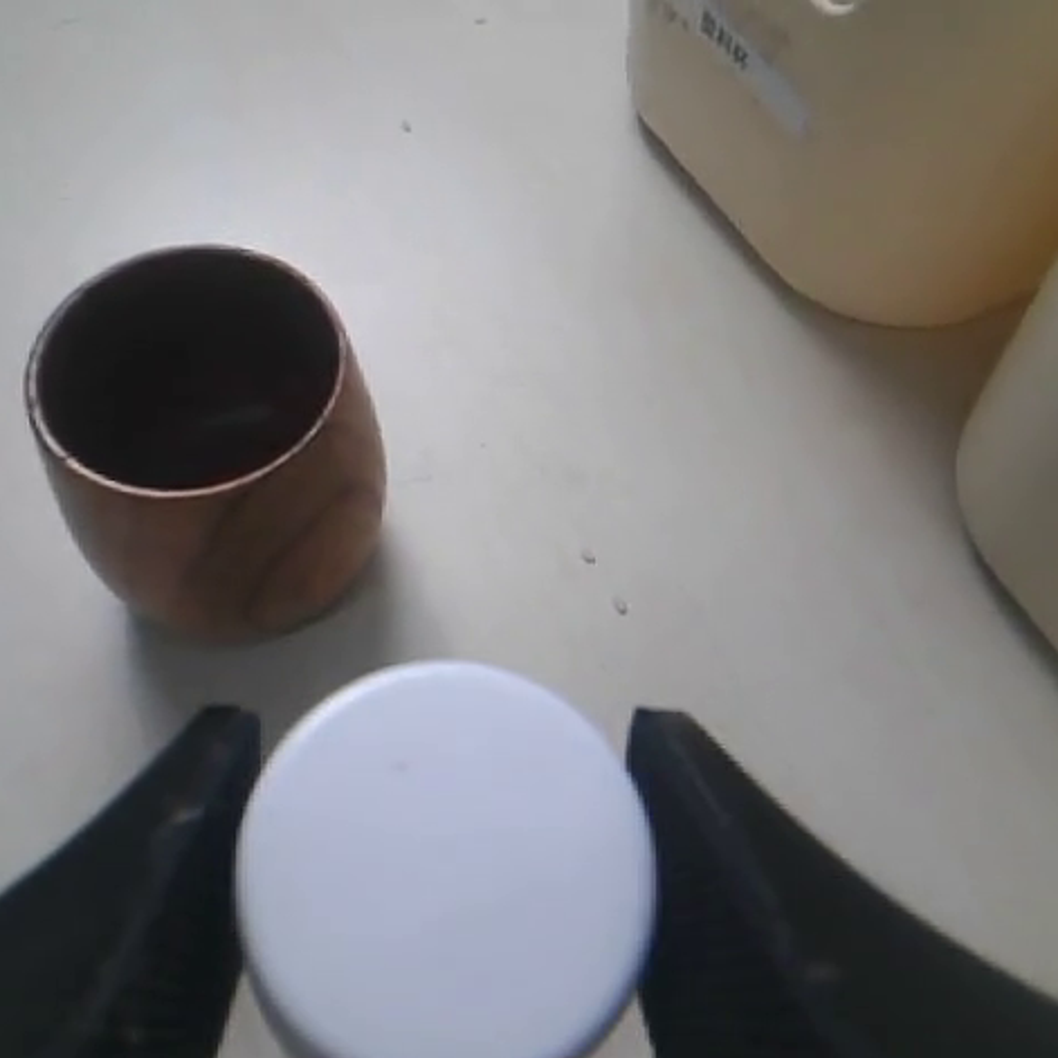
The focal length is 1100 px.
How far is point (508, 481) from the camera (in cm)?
30.7
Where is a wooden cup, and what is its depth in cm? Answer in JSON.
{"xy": [203, 416], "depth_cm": 27.3}
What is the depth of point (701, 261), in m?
0.35
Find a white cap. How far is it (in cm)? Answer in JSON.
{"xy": [448, 863], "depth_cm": 9.2}
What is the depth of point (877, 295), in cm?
31.6
